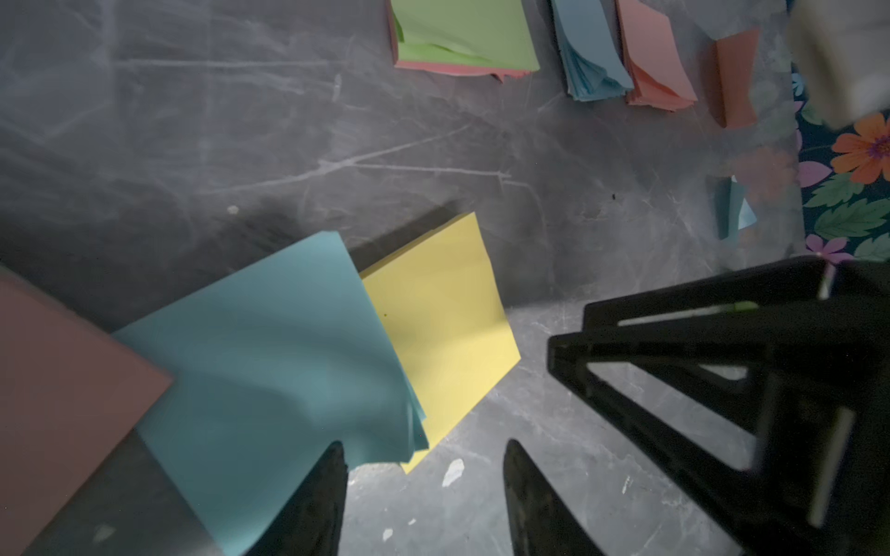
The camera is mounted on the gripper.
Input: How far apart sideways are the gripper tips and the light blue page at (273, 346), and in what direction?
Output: 0.049 meters left
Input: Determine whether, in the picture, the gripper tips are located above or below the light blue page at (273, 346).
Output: below
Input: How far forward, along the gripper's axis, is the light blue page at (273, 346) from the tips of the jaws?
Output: 0.017 meters
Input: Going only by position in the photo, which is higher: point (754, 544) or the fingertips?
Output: the fingertips
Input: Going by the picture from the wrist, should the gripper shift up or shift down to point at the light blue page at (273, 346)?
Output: up
